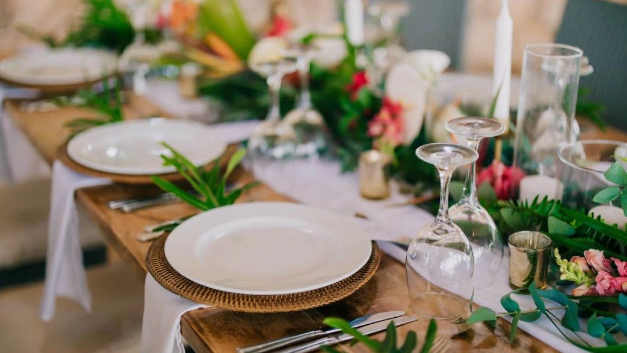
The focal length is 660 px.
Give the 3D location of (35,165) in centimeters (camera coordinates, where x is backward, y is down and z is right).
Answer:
(-203, -3, -85)

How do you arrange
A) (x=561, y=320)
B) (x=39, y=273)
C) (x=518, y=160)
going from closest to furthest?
(x=561, y=320), (x=518, y=160), (x=39, y=273)

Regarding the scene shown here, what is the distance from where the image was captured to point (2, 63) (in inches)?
85.0

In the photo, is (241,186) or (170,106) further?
(170,106)

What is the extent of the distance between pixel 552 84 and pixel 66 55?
1.74m

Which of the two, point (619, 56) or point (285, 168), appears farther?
point (619, 56)

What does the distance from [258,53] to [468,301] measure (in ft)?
3.69

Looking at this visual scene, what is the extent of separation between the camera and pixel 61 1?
3.36 meters

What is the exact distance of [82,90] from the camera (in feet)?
6.40

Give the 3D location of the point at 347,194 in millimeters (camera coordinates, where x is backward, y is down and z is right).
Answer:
(-1312, 36, 67)

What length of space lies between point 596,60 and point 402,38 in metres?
1.19

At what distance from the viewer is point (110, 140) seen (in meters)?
1.50

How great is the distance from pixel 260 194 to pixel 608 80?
1153mm

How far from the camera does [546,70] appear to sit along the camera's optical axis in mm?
1058

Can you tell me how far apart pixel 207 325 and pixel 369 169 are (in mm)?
524

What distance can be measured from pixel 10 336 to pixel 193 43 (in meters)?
1.07

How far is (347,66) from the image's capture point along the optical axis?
65.0 inches

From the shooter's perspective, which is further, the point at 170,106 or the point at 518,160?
the point at 170,106

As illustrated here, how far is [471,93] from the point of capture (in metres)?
1.26

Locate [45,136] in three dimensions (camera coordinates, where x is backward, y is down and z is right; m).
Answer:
(-1.65, -0.10, -0.66)

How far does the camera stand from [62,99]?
191 cm

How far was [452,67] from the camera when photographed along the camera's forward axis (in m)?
2.83

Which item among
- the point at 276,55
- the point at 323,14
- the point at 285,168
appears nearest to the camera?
the point at 285,168
